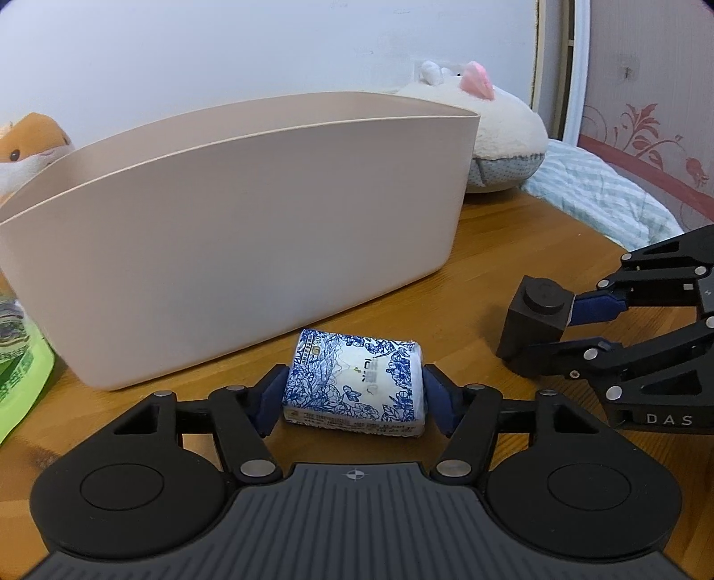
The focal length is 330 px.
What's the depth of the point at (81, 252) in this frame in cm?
9.5
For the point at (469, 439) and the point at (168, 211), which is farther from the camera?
point at (168, 211)
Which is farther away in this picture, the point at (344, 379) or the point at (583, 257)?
point at (583, 257)
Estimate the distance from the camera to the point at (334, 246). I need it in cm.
16.3
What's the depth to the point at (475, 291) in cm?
23.0
